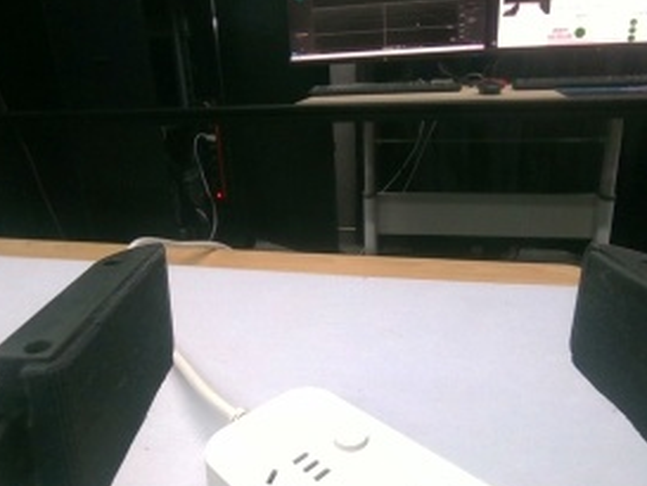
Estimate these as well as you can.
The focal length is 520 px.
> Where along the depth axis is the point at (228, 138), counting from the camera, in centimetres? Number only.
229.7
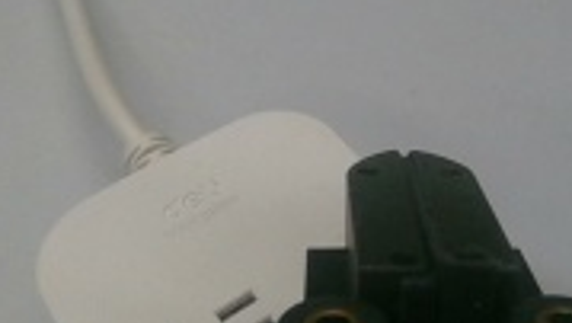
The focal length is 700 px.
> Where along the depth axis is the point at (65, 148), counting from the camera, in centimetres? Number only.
19.6
